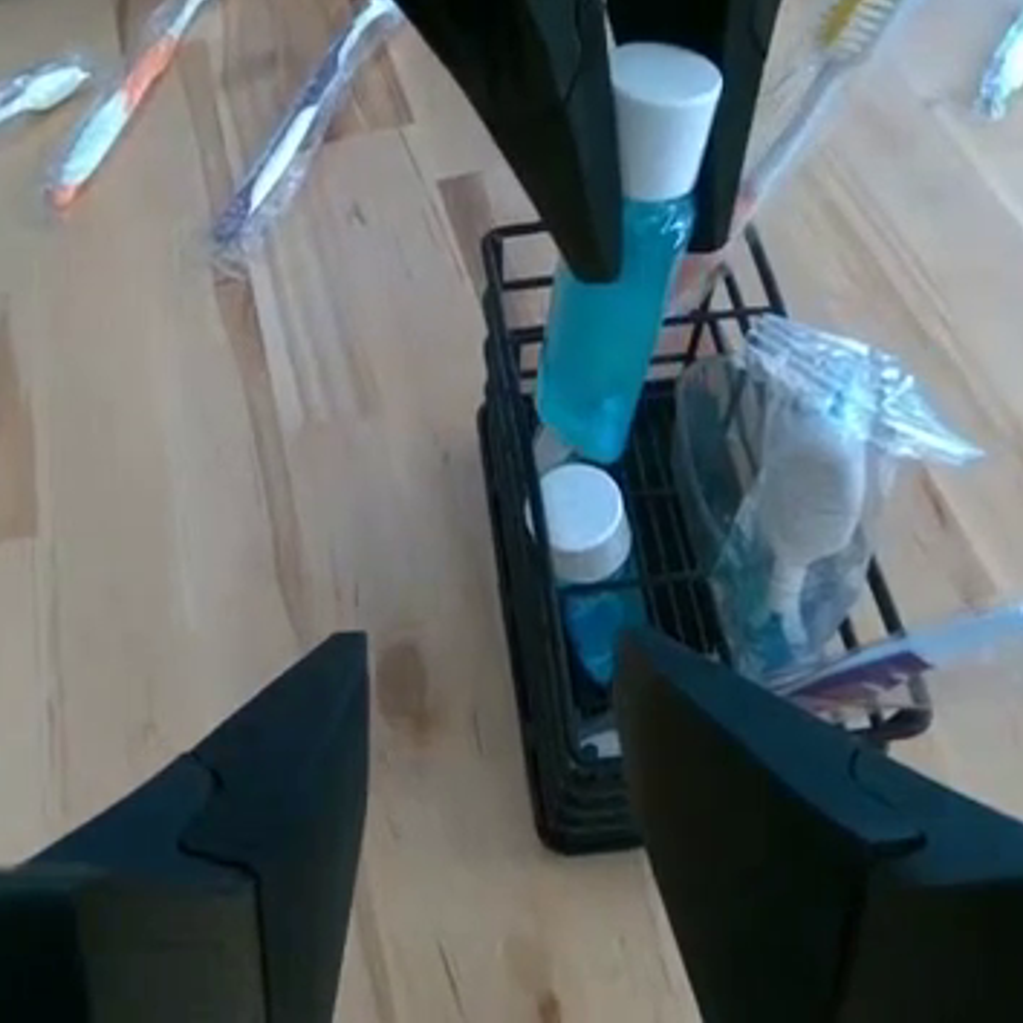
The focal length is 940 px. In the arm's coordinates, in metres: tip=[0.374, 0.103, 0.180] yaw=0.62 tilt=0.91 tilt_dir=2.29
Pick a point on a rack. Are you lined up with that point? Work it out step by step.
Rack: pixel (588, 778)
Where the gripper would land, going straight down: (540, 896)
Offset right in the image ≈ 0.015 m
Offset up in the image ≈ 0.024 m
Image right, in the arm's axes = (cos(yaw), sin(yaw)) = (cos(0.62), sin(0.62)) = (0.814, 0.581)
Image up, in the arm's axes = (-sin(yaw), cos(yaw)) = (-0.581, 0.814)
Move = offset right × image right + offset up × image up = 0.015 × (0.814, 0.581) + 0.024 × (-0.581, 0.814) = (-0.002, 0.028) m
New position = tip + move = (0.374, 0.103) + (-0.002, 0.028) = (0.372, 0.131) m
Distance to move = √((-0.002)² + 0.028²) = 0.028 m
Lined up (within 0.02 m)? 0.028 ≥ 0.02, so no
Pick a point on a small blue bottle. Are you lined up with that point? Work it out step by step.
Small blue bottle: pixel (608, 313)
Where the gripper would land, going straight down: (540, 896)
Offset right in the image ≈ 0.023 m
Offset up in the image ≈ 0.088 m
Image right, in the arm's axes = (cos(yaw), sin(yaw)) = (cos(0.62), sin(0.62)) = (0.814, 0.581)
Image up, in the arm's axes = (-sin(yaw), cos(yaw)) = (-0.581, 0.814)
Move = offset right × image right + offset up × image up = 0.023 × (0.814, 0.581) + 0.088 × (-0.581, 0.814) = (-0.032, 0.085) m
New position = tip + move = (0.374, 0.103) + (-0.032, 0.085) = (0.342, 0.188) m
Distance to move = √((-0.032)² + 0.085²) = 0.091 m
Lined up (within 0.02 m)? 0.091 ≥ 0.02, so no
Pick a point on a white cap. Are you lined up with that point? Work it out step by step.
White cap: pixel (666, 79)
Where the gripper would land, going straight down: (540, 896)
Offset right in the image ≈ 0.033 m
Offset up in the image ≈ 0.107 m
Image right, in the arm's axes = (cos(yaw), sin(yaw)) = (cos(0.62), sin(0.62)) = (0.814, 0.581)
Image up, in the arm's axes = (-sin(yaw), cos(yaw)) = (-0.581, 0.814)
Move = offset right × image right + offset up × image up = 0.033 × (0.814, 0.581) + 0.107 × (-0.581, 0.814) = (-0.035, 0.106) m
New position = tip + move = (0.374, 0.103) + (-0.035, 0.106) = (0.339, 0.209) m
Distance to move = √((-0.035)² + 0.106²) = 0.112 m
Lined up (within 0.02 m)? 0.112 ≥ 0.02, so no
